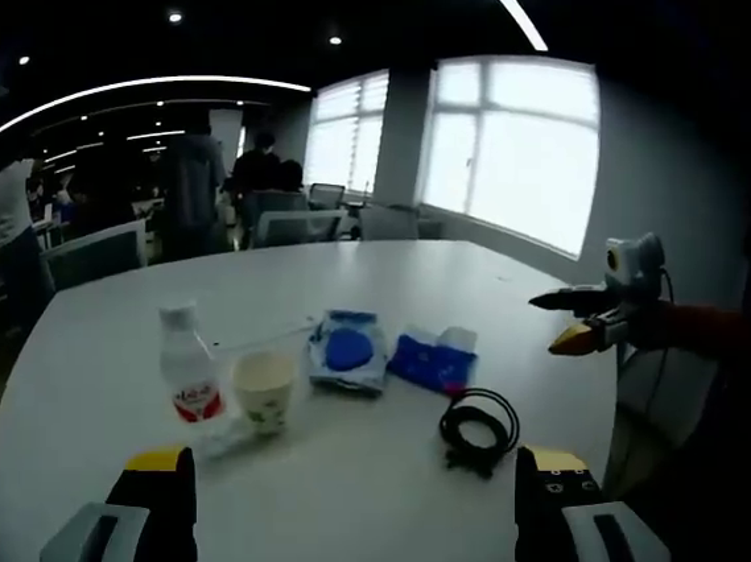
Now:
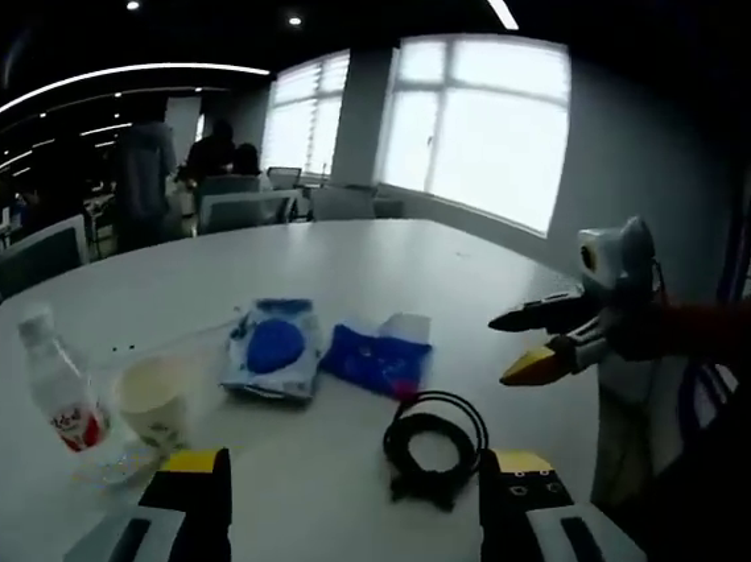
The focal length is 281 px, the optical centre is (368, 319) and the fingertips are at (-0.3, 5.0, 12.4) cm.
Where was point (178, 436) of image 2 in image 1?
[283, 414]
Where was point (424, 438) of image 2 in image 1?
[470, 424]
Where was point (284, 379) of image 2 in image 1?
[362, 375]
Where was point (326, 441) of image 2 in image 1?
[395, 424]
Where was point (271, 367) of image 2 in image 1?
[348, 366]
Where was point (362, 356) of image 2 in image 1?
[421, 361]
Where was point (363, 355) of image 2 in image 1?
[422, 360]
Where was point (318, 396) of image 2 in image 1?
[387, 390]
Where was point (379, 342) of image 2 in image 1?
[435, 350]
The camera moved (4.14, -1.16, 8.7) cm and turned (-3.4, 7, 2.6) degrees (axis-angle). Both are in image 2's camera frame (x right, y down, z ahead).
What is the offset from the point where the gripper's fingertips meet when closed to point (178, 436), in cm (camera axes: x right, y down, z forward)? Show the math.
Match in image 1: (283, 414)
Lens distortion: too large to triangulate
Estimated depth ≈ 19.3 cm
Right of the camera ≈ -16.9 cm
Down from the camera ≈ 10.4 cm
From the fingertips = (right, down, depth) - fingertips = (-16.9, 10.4, 19.3) - (-0.3, 5.0, 12.4) = (-16.6, 5.4, 6.9) cm
If I closed now, would that point be between the fingertips? no
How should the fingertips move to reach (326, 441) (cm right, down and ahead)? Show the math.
Match in image 1: (395, 424)
Lens distortion: too large to triangulate
Estimated depth ≈ 26.8 cm
Right of the camera ≈ -4.3 cm
Down from the camera ≈ 12.5 cm
From the fingertips = (right, down, depth) - fingertips = (-4.3, 12.5, 26.8) - (-0.3, 5.0, 12.4) = (-4.0, 7.5, 14.4) cm
If I closed now, would that point be between the fingertips? no
